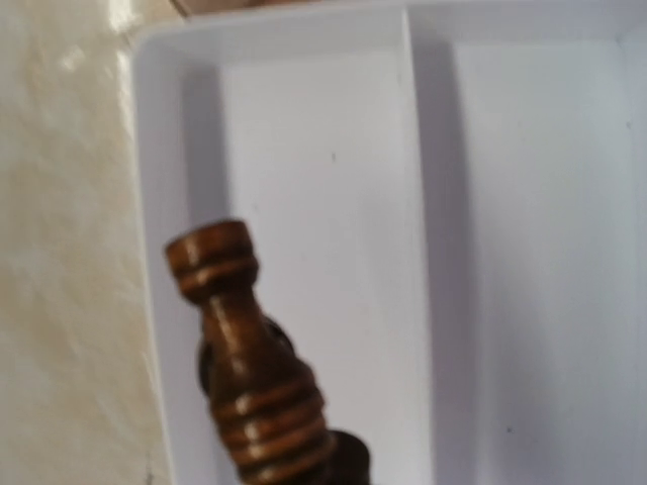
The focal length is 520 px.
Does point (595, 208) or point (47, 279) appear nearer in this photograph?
point (595, 208)

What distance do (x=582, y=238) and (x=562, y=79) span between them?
55mm

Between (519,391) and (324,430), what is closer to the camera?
(324,430)

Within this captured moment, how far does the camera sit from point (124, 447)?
18.9 cm

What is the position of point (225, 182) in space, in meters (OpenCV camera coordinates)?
(-0.032, -0.021, 0.176)

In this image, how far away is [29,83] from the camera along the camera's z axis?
0.184m

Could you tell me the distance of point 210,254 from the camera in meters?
0.071

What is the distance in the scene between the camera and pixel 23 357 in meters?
0.192

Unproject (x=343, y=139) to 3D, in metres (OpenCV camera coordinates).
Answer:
(0.008, -0.034, 0.171)

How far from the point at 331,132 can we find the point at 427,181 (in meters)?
0.036

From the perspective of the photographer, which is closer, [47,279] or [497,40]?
[497,40]

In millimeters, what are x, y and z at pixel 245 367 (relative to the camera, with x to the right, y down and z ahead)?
(-10, 17, 70)

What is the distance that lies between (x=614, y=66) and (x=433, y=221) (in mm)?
85

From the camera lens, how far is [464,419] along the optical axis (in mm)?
172

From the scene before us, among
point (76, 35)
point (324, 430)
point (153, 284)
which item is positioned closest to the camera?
point (324, 430)

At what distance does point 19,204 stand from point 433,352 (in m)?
0.167

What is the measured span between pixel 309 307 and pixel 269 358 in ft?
0.344

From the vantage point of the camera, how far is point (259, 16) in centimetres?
13.8

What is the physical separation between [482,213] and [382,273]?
3.9 centimetres

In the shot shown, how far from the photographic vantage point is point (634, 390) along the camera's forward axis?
16.5 cm

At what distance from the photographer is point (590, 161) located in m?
0.162

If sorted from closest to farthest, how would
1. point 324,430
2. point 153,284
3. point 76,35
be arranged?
point 324,430 < point 153,284 < point 76,35

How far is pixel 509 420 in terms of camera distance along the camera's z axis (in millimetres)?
170
